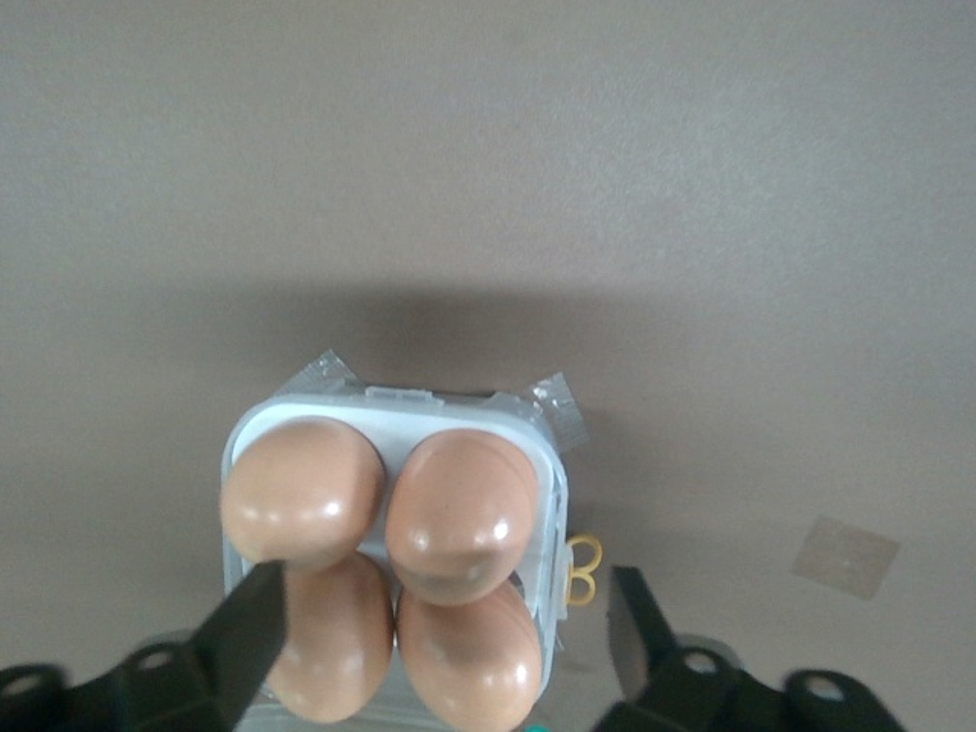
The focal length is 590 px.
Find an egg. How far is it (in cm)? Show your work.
Location: (461, 511)
Edges: (432, 603), (489, 432)
Span in pixels = √((489 - 432)² + (603 - 432)²) = 180 px
Real span ≈ 4.7 cm
Depth = focal length × real span / span in pixels = 590 × 4.7 / 180 = 15.4 cm
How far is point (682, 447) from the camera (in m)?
0.197
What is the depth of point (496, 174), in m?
0.187
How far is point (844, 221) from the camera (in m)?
0.179
